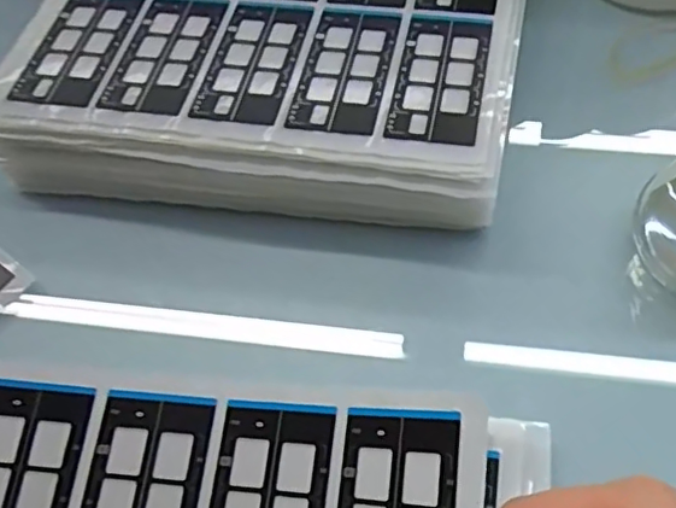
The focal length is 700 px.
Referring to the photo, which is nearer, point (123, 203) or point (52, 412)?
point (52, 412)

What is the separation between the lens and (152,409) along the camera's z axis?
29.2cm

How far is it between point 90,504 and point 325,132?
193mm

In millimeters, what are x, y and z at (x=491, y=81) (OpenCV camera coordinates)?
(80, -89, 353)

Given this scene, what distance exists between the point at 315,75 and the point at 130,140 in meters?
0.101

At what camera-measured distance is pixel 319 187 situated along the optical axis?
1.181 feet

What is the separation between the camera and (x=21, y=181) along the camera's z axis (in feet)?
1.368

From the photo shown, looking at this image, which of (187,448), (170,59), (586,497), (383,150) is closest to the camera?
(586,497)

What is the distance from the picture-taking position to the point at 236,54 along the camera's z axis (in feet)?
1.270

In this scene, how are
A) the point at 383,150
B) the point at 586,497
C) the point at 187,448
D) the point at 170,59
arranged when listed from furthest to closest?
the point at 170,59, the point at 383,150, the point at 187,448, the point at 586,497

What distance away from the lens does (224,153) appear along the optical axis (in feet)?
1.187

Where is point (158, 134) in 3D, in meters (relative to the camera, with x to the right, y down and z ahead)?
(-0.092, -0.062, 0.373)

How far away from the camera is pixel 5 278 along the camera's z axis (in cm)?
39.3

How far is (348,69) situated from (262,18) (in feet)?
0.224

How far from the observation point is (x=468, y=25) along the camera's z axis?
1.237ft

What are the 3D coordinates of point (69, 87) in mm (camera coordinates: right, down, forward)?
(-145, -91, 396)

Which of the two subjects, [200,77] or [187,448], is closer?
[187,448]

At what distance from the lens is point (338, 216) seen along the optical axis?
1.234 feet

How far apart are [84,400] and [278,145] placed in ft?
0.482

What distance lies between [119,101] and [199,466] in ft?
0.659

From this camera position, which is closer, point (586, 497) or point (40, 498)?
point (586, 497)

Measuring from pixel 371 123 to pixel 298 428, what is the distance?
158 millimetres

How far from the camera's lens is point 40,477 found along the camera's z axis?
11.38 inches
